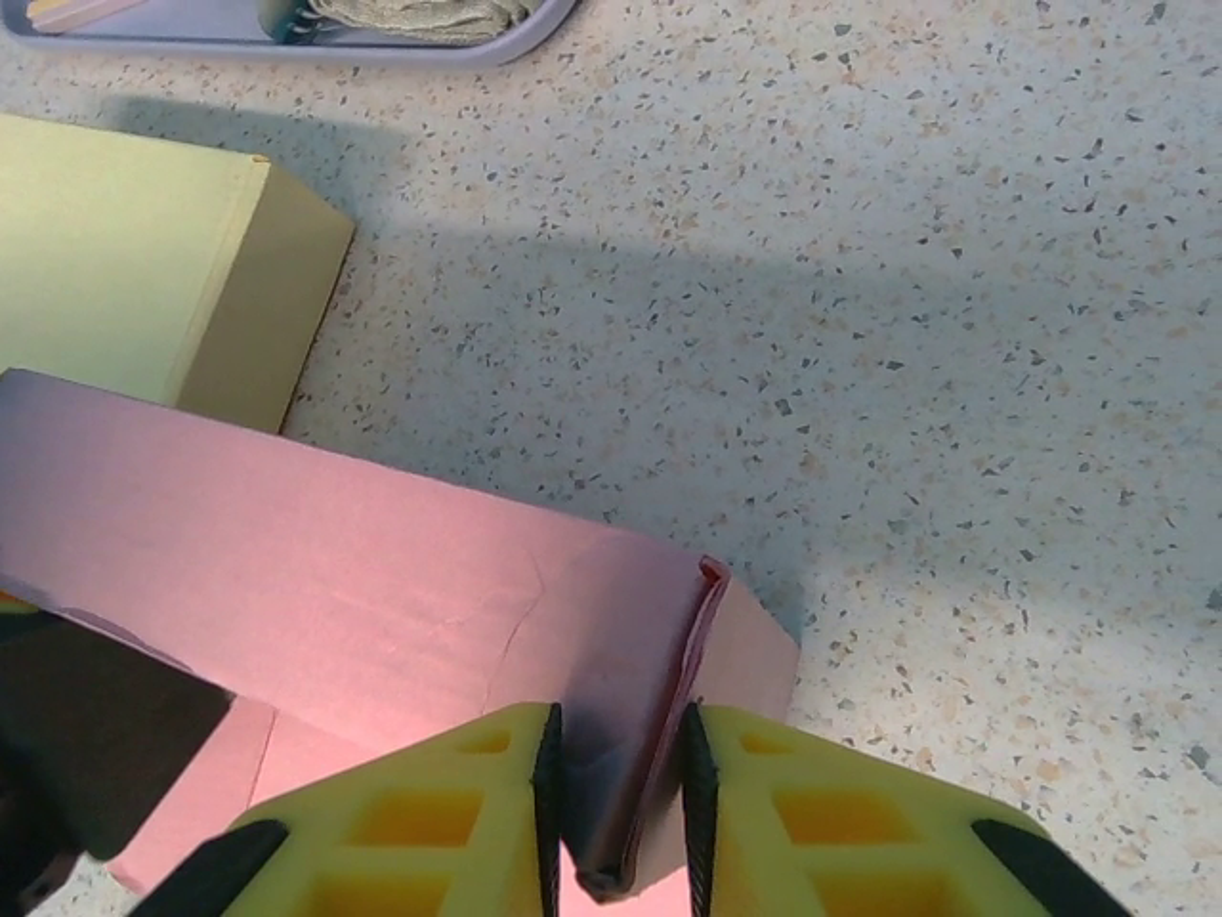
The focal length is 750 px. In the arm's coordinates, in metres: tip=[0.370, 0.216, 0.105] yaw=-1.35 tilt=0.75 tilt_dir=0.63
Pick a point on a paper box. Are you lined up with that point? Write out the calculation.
Paper box: at (363, 574)
Where the gripper would land if lowered vertically: (624, 744)
Gap right in the image ≈ -0.037 m
Gap up in the image ≈ 0.022 m
Image right, in the arm's axes = (cos(yaw), sin(yaw)) = (cos(-1.35), sin(-1.35)) = (0.219, -0.976)
Image up, in the arm's axes = (-sin(yaw), cos(yaw)) = (0.976, 0.219)
Move = gap right × image right + gap up × image up = -0.037 × (0.219, -0.976) + 0.022 × (0.976, 0.219) = (0.013, 0.041) m
Goal = tip + move = (0.370, 0.216) + (0.013, 0.041) = (0.383, 0.257) m
Distance to move = √(0.013² + 0.041²) = 0.043 m
Lined up (within 0.02 m)? 0.043 ≥ 0.02, so no
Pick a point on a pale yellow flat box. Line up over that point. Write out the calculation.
Pale yellow flat box: at (115, 266)
Where the gripper would land if lowered vertically: (624, 744)
Gap right in the image ≈ -0.187 m
Gap up in the image ≈ 0.126 m
Image right, in the arm's axes = (cos(yaw), sin(yaw)) = (cos(-1.35), sin(-1.35)) = (0.219, -0.976)
Image up, in the arm's axes = (-sin(yaw), cos(yaw)) = (0.976, 0.219)
Move = gap right × image right + gap up × image up = -0.187 × (0.219, -0.976) + 0.126 × (0.976, 0.219) = (0.082, 0.210) m
Goal = tip + move = (0.370, 0.216) + (0.082, 0.210) = (0.452, 0.426) m
Distance to move = √(0.082² + 0.210²) = 0.225 m
Lined up already (within 0.02 m)? 0.225 ≥ 0.02, so no
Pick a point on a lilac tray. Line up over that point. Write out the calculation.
Lilac tray: at (514, 35)
Where the gripper would land if lowered vertically: (624, 744)
Gap right in the image ≈ -0.060 m
Gap up in the image ≈ 0.189 m
Image right, in the arm's axes = (cos(yaw), sin(yaw)) = (cos(-1.35), sin(-1.35)) = (0.219, -0.976)
Image up, in the arm's axes = (-sin(yaw), cos(yaw)) = (0.976, 0.219)
Move = gap right × image right + gap up × image up = -0.060 × (0.219, -0.976) + 0.189 × (0.976, 0.219) = (0.171, 0.100) m
Goal = tip + move = (0.370, 0.216) + (0.171, 0.100) = (0.541, 0.316) m
Distance to move = √(0.171² + 0.100²) = 0.198 m
Lined up already (within 0.02 m)? 0.198 ≥ 0.02, so no
